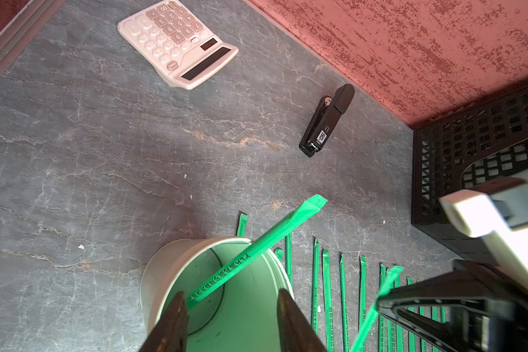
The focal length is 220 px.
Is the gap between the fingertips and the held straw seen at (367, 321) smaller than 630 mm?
Yep.
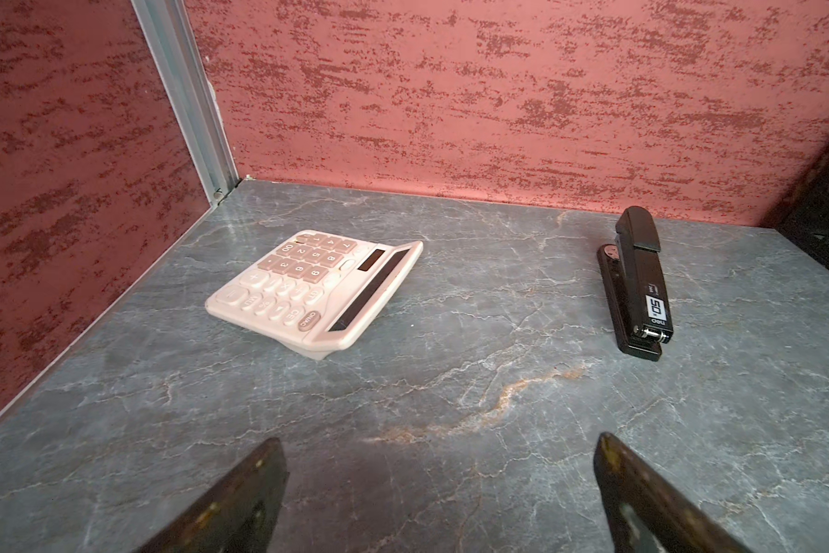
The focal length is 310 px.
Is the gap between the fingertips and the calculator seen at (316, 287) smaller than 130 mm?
Nope.
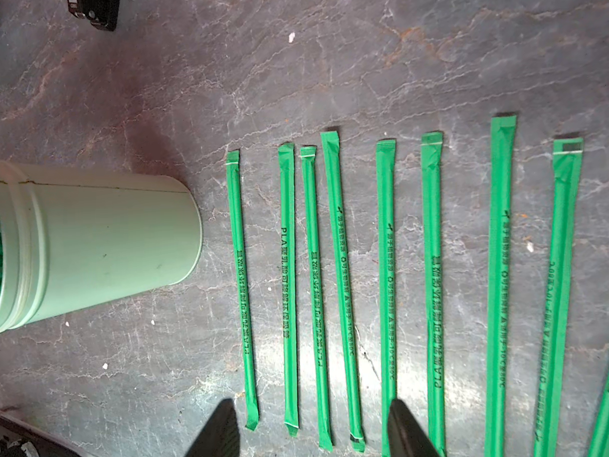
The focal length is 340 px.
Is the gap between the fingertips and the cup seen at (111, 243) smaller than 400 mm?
Yep.
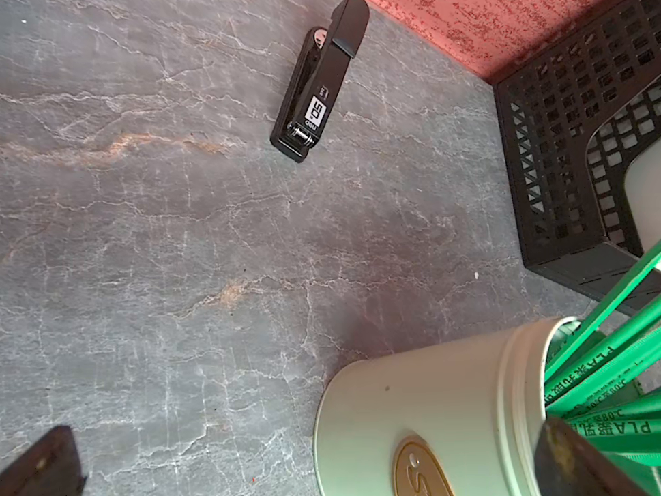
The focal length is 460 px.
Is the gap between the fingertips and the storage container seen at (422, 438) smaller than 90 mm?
Nope.
